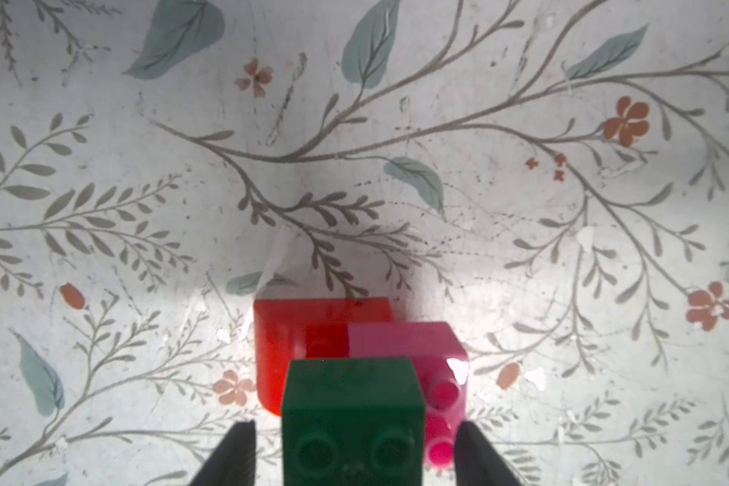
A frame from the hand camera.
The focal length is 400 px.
Cam-frame end effector up/down to face the dark green lego brick near x=353, y=415: up
the pink lego brick near x=428, y=343 lateral side vs the fingertips: right
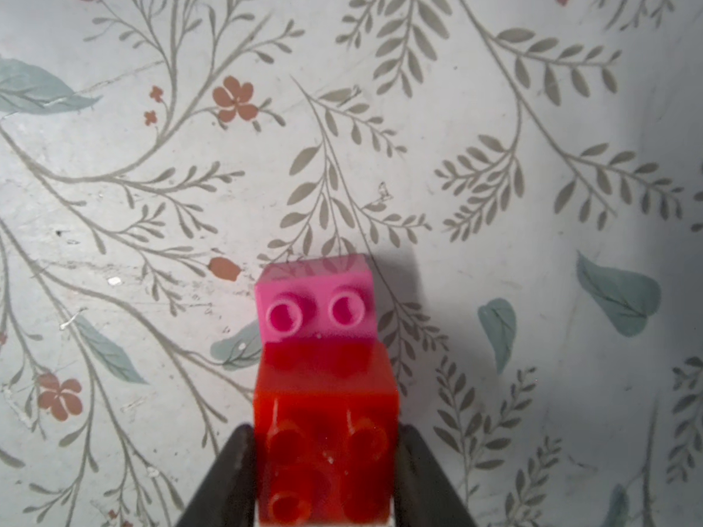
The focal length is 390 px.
Cam-frame end effector up/down to face the pink brick: up
